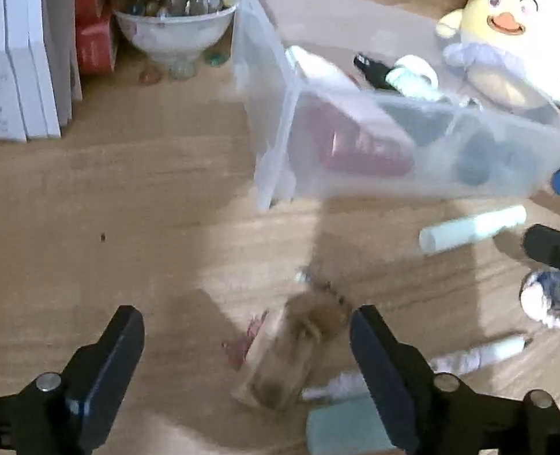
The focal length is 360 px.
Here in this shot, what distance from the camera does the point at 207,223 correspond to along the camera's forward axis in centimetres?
17.9

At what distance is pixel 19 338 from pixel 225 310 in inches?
3.82

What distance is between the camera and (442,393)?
2.74 inches

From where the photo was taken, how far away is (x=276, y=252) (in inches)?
6.96

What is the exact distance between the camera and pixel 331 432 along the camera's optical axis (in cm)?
11.7

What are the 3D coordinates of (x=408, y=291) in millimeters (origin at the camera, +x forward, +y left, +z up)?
(178, -69, -34)

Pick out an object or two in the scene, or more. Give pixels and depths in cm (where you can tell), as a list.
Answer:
- small brown glass bottle (293,355)
- clear plastic bin (282,117)
- pale green tube (472,228): 20.1 cm
- teal block (339,430): 11.8 cm
- fuzzy white stick (472,358): 15.4 cm

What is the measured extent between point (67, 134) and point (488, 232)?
28.9 cm

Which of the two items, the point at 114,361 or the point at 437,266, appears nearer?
the point at 114,361

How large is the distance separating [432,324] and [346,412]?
0.073m

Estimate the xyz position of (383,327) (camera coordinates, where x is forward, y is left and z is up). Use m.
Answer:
(0.096, -0.030, -0.029)

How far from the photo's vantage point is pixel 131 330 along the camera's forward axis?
0.296 feet

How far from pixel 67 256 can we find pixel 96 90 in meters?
0.150

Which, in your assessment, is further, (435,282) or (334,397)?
(435,282)

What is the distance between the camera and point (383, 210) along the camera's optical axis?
20.9 cm

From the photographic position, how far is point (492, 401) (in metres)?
0.067

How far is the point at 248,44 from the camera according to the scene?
205 mm

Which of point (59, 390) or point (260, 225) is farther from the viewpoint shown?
point (260, 225)
